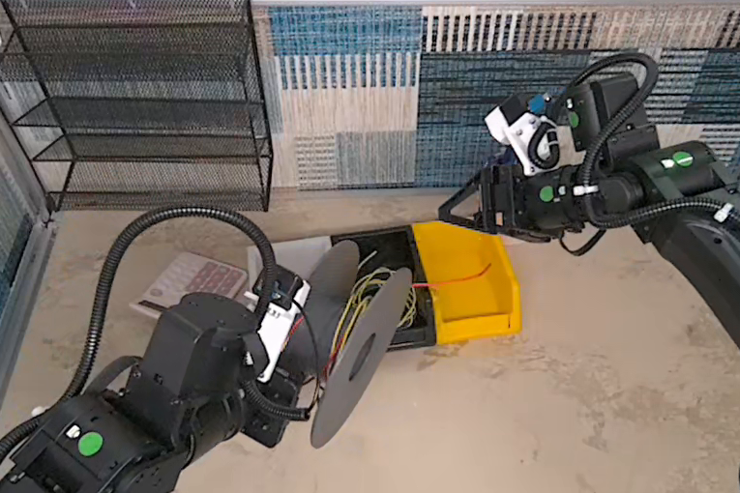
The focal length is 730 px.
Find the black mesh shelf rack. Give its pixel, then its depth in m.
(129, 92), 1.122 m
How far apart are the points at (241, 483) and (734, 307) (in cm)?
62.0
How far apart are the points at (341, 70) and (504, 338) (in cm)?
46.7
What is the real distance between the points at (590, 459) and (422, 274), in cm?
32.8
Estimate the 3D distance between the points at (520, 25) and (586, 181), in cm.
50.7
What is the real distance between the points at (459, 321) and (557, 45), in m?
0.437
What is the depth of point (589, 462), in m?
0.934
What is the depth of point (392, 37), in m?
1.067
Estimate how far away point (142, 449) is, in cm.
45.9
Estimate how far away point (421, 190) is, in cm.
127.4
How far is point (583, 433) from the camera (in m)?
0.957
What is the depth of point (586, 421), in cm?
96.9
